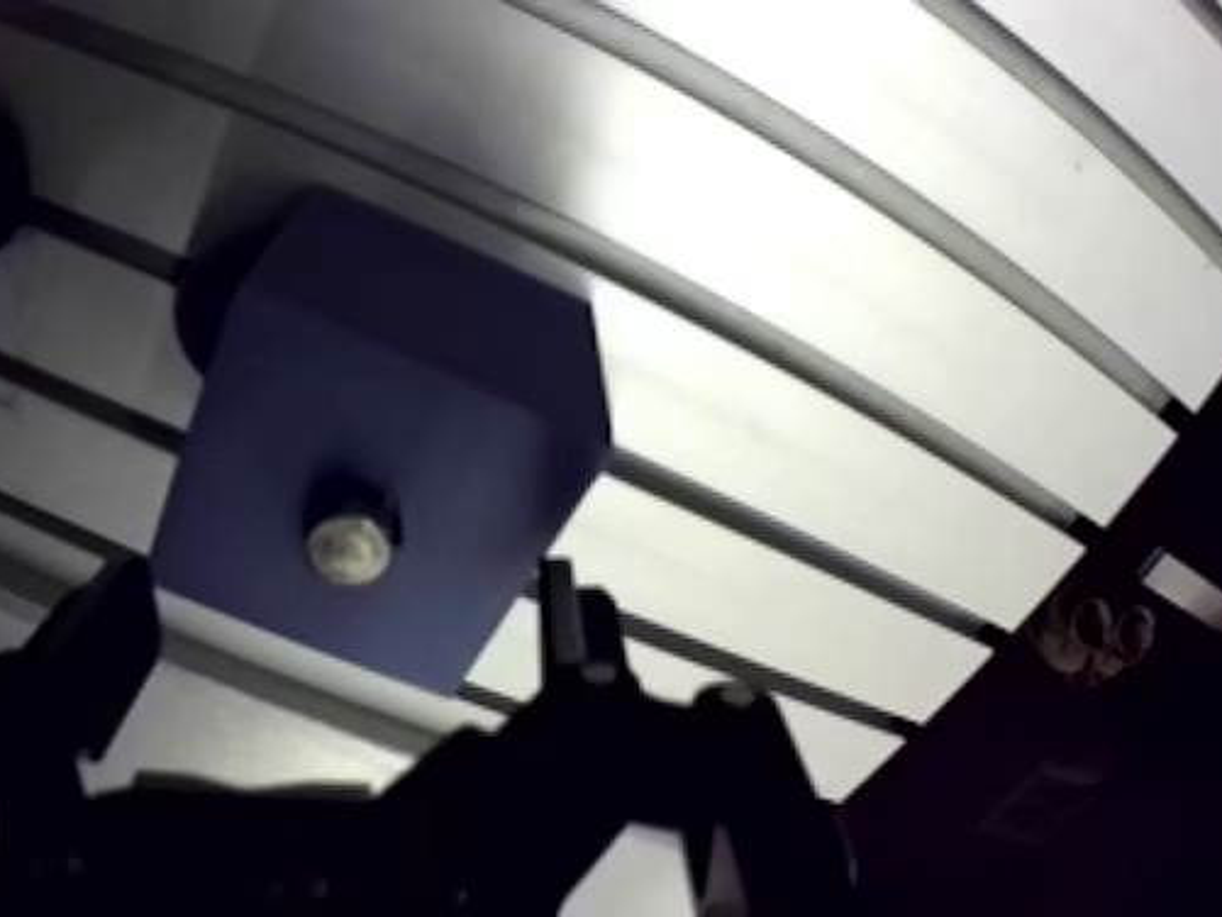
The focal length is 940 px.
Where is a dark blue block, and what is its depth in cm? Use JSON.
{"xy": [406, 376], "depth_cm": 16.6}
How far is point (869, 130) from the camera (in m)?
0.202
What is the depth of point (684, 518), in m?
0.266
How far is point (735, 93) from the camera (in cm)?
20.7
